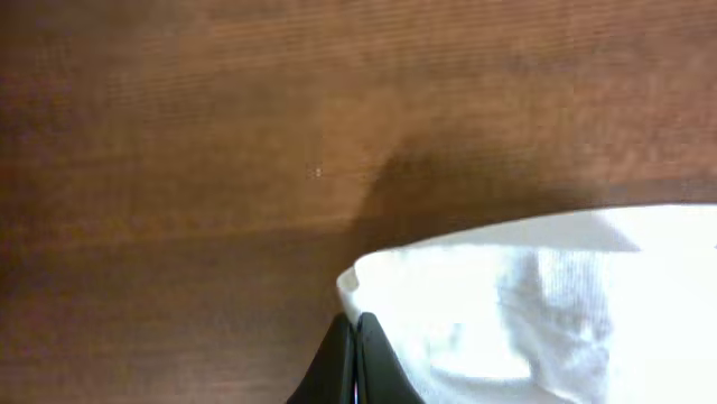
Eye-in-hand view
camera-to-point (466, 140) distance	11.1 cm
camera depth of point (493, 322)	10.6 cm
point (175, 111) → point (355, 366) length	9.7 cm
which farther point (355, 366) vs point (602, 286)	point (602, 286)
